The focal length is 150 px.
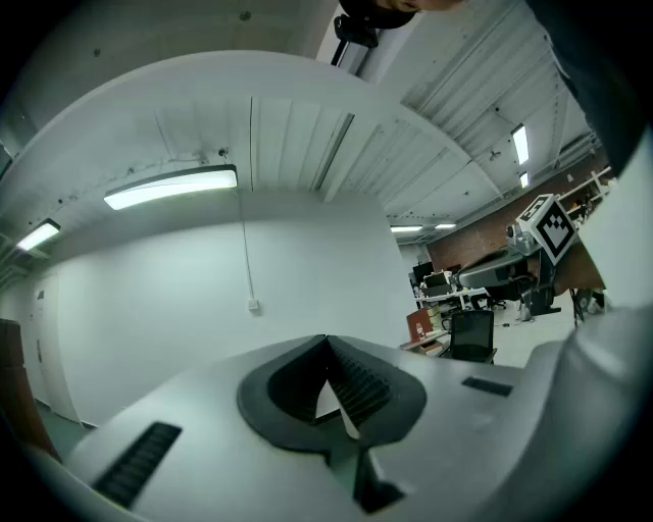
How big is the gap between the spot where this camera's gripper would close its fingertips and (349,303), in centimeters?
164.4

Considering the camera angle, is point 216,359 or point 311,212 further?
point 311,212

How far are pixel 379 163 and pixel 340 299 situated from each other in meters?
1.824

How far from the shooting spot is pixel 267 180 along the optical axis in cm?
166.9

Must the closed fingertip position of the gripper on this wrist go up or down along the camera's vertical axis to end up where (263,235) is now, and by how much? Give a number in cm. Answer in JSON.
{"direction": "up", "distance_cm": 31.8}

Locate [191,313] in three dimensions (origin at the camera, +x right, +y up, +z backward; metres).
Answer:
(-1.243, -0.496, -1.094)

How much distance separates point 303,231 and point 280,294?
2.468ft

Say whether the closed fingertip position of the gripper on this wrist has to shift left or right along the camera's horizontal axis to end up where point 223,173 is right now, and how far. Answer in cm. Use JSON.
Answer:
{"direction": "left", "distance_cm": 78.4}

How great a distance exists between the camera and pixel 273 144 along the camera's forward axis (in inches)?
48.58

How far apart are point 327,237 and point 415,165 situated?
5.766ft

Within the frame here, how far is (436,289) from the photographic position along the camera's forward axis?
11.463 feet

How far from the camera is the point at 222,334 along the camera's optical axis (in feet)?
3.765

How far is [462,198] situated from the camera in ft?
10.182

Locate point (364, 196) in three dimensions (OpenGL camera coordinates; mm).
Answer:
(604, 1024, -2346)

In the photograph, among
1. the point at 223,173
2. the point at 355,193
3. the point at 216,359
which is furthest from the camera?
the point at 355,193

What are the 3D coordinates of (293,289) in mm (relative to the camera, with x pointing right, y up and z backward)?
(-343, -299, -1515)

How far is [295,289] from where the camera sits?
1.524 metres

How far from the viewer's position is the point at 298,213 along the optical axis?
71.38 inches

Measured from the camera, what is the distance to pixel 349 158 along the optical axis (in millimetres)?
1400

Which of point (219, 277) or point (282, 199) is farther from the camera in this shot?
point (282, 199)

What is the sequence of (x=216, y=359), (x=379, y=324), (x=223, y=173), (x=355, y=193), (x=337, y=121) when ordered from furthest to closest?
(x=355, y=193)
(x=379, y=324)
(x=337, y=121)
(x=216, y=359)
(x=223, y=173)

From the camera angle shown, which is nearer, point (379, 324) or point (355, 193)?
point (379, 324)

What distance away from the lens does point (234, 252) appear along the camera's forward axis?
1.412 m

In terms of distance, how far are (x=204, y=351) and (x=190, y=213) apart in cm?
143.5

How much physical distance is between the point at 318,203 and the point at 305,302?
127.2 cm

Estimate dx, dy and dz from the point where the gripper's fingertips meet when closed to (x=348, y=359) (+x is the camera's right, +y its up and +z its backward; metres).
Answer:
(0.004, -0.004, 0.031)

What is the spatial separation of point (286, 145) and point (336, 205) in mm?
1011
